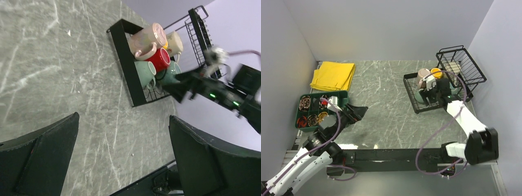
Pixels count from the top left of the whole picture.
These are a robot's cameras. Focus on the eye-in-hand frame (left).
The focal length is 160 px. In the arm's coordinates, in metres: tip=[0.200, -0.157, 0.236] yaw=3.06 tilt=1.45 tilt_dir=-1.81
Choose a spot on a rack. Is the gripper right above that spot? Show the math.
Rack: pixel (125, 61)
Spot straight below the gripper: (27, 146)
Error right in the image ≈ 0.185 m
Error up in the image ≈ 0.287 m
Image right, in the arm's axes = (cos(yaw), sin(yaw)) = (cos(3.06), sin(3.06)) = (-0.997, 0.082)
Image up, in the arm's axes = (-sin(yaw), cos(yaw)) = (-0.082, -0.997)
Move = error right × image right + error up × image up = 0.185 × (-0.997, 0.082) + 0.287 × (-0.082, -0.997) = (-0.208, -0.271) m
Goal = tip + move = (0.200, -0.157) + (-0.208, -0.271) = (-0.008, -0.428) m
Distance to move = √((-0.208)² + (-0.271)²) = 0.342 m
Lined up (within 0.02 m)? 0.342 ≥ 0.02, so no
